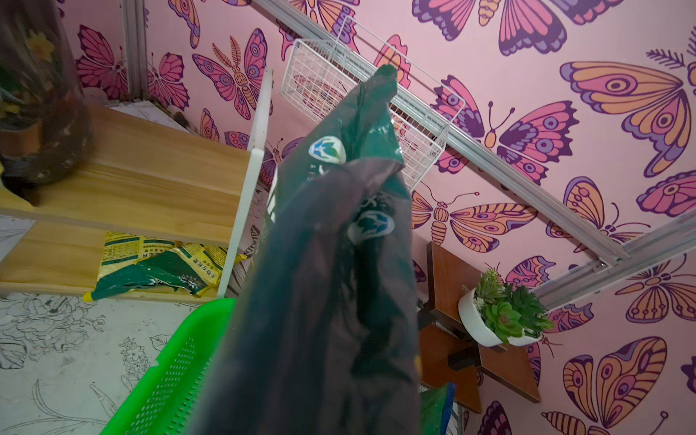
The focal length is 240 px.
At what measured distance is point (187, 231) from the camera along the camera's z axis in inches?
12.39

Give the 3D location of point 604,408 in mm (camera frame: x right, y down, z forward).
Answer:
(425, 295, 395)

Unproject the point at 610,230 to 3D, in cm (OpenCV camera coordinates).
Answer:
(52.3, 3.1, 47.5)

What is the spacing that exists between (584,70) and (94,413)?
0.852m

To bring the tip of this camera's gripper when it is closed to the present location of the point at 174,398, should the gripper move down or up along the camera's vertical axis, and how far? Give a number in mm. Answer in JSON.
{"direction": "down", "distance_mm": 198}

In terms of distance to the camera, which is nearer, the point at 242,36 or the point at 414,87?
the point at 414,87

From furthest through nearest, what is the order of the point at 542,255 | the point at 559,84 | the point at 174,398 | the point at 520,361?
the point at 542,255
the point at 520,361
the point at 559,84
the point at 174,398

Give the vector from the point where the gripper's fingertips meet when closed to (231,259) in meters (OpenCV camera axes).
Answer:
(-0.157, 0.010, 0.251)

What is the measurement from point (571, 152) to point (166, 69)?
0.983 m

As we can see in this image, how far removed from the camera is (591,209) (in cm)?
47.2

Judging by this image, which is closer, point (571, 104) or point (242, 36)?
point (571, 104)

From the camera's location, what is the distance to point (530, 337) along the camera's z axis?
1.303 ft

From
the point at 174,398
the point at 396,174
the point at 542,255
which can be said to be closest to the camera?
the point at 396,174

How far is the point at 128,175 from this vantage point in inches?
12.88

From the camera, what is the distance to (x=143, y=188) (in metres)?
0.325

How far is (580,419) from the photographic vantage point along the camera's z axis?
413 millimetres

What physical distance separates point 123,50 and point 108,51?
0.037 m

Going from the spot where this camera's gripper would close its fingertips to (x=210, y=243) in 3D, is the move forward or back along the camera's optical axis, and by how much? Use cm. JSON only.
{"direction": "forward", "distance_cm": 23.2}

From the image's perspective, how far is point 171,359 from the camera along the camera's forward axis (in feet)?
1.036

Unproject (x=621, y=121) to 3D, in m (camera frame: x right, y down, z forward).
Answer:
(0.458, -0.139, 0.398)

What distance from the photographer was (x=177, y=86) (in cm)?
70.3

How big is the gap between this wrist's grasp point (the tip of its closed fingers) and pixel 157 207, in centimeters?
33.1

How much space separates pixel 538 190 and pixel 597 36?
9.03 inches

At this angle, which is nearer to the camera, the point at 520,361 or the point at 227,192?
the point at 227,192

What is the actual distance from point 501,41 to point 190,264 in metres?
0.630

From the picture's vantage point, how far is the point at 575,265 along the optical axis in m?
0.532

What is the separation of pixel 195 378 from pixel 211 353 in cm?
3.9
